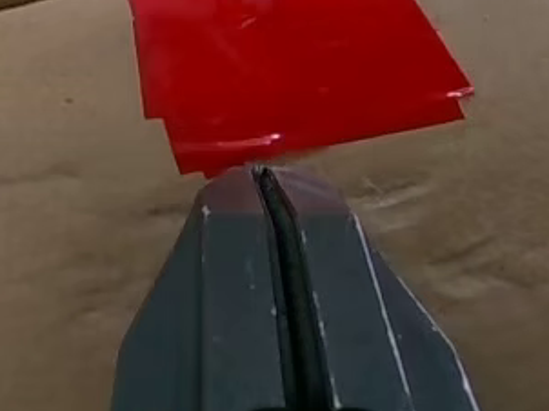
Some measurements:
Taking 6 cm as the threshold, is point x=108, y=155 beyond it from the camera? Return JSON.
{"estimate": true}
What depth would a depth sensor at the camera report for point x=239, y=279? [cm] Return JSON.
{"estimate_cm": 6.7}
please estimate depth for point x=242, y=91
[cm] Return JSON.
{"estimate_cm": 11.7}
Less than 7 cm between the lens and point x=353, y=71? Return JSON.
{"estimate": false}
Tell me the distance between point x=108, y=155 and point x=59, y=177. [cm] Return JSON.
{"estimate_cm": 0.8}
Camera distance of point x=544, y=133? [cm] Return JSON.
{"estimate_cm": 11.3}
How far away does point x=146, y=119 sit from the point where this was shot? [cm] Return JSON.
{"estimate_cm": 11.5}
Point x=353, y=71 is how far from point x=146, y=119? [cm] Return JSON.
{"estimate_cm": 3.5}
